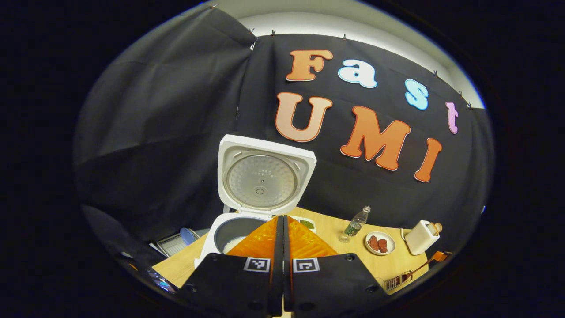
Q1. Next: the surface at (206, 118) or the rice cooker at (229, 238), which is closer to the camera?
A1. Looks like the rice cooker at (229, 238).

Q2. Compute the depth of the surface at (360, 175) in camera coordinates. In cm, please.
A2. Roughly 66.6 centimetres from the viewpoint.

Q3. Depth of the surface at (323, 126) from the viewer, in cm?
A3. Looks like 72.5 centimetres.

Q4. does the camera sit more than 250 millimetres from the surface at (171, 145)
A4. yes

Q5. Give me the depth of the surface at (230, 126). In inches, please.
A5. Somewhere near 35.0 inches.

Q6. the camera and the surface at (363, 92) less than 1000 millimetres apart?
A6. yes

